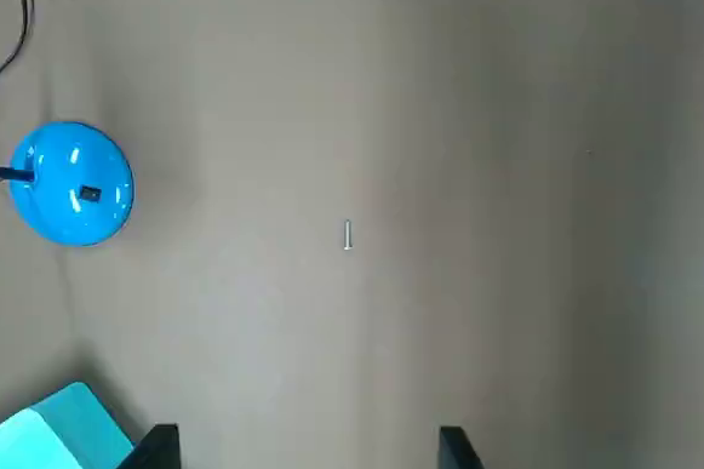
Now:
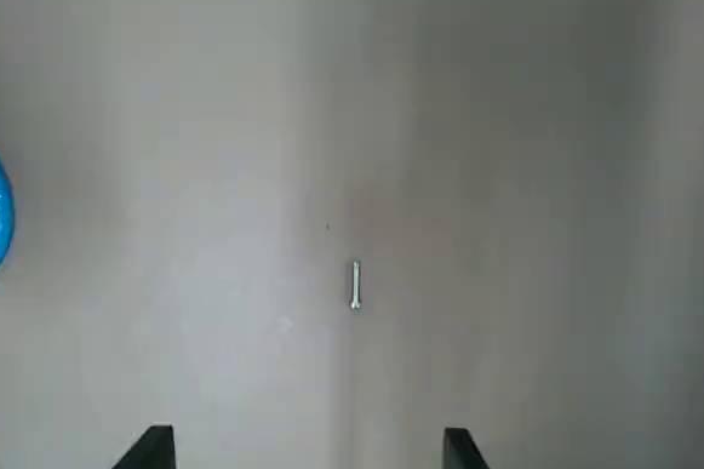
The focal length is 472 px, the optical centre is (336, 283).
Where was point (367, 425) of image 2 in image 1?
[357, 331]
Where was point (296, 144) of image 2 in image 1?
[309, 147]
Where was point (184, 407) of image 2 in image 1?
[236, 320]
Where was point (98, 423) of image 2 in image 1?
[179, 333]
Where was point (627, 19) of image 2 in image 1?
[504, 71]
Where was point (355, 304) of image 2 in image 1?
[347, 247]
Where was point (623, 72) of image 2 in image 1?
[505, 101]
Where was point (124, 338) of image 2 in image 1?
[198, 273]
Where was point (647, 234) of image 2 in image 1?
[529, 199]
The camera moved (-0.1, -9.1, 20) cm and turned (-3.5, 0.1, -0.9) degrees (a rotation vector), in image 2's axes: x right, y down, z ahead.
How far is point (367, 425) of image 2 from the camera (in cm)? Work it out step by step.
In image 1: (357, 331)
Lens distortion: small
Without the rotation = (357, 331) rotated by (3.5, -0.1, 0.9) degrees = (356, 302)
Parallax in y = 302 - 425 = -123 px
Pixels from centre = 302 - 283 = 19 px
Depth = (focal length × move down - pixels from centre × move ahead) / parallax = (472 × (-9.1) - 19 × 20) / (-123) = (-4295.2 - 380) / (-123) = -4675.2 / (-123) = 38.0 cm
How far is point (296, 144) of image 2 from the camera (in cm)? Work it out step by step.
In image 1: (309, 147)
Lens distortion: small
Without the rotation = (309, 147) rotated by (3.5, -0.1, 0.9) degrees = (310, 115)
Parallax in y = 115 - 144 = -29 px
Pixels from centre = 115 - 283 = -168 px
Depth = (focal length × move down - pixels from centre × move ahead) / parallax = (472 × (-9.1) - (-168) × 20) / (-29) = (-4295.2 - (-3360)) / (-29) = -935.2 / (-29) = 32.2 cm
